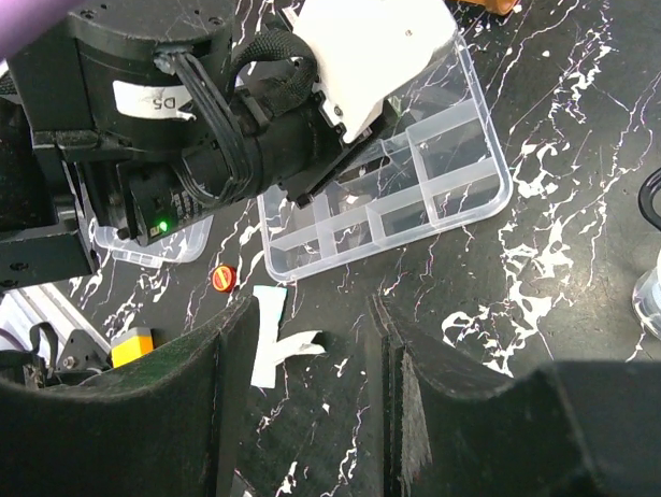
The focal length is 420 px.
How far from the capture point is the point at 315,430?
336 millimetres

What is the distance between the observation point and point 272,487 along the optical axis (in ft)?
1.131

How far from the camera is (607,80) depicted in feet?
0.930

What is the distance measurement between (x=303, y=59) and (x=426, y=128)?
0.518ft

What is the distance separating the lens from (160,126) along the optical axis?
0.522 ft

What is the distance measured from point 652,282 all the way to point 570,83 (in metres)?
0.150

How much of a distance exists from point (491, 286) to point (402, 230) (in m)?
0.080

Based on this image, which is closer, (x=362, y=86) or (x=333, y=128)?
(x=362, y=86)

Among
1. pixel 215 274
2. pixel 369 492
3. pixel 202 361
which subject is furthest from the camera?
pixel 215 274

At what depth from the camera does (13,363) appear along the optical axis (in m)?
0.394

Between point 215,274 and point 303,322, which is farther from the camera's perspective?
point 215,274

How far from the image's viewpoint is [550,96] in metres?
0.300

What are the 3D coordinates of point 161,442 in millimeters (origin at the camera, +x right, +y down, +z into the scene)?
(-26, 29, 64)

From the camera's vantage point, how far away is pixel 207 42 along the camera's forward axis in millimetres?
139

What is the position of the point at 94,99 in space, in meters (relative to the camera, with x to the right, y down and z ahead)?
(-0.082, -0.052, 0.147)

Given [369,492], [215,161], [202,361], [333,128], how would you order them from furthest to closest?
[369,492] > [333,128] > [215,161] > [202,361]

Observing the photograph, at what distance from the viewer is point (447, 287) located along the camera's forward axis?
0.308 metres

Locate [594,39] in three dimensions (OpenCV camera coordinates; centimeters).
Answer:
(18.5, -14.6, 29.3)

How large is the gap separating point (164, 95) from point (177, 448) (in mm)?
120

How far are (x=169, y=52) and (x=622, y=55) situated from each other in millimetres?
297

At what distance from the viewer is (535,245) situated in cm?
28.4

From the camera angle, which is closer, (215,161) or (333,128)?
(215,161)

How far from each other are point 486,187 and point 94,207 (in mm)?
252
